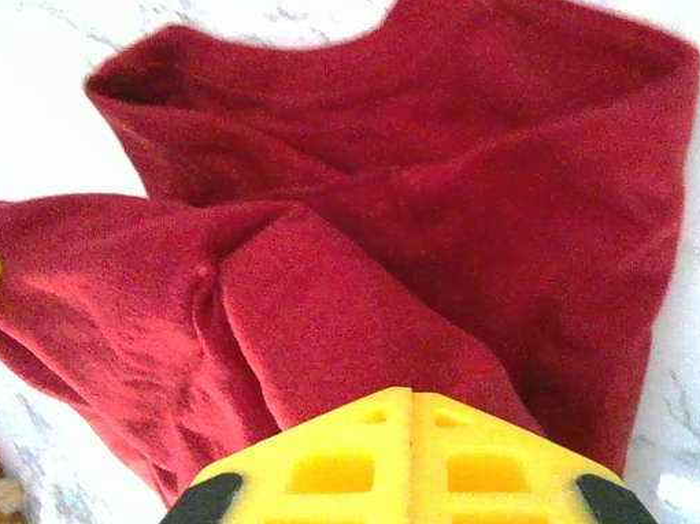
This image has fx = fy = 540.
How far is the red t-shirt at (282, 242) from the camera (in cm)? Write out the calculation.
Actual span ≈ 22.1 cm
Endpoints: (5, 263), (681, 214)
Span in pixels = √((681 - 5)² + (263 - 214)²) = 678 px
Distance = focal length · actual span / span in pixels = 540 · 22.1 / 678 = 17.6 cm
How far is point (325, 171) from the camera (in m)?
0.21
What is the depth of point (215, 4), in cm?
23.5
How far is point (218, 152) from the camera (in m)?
0.23
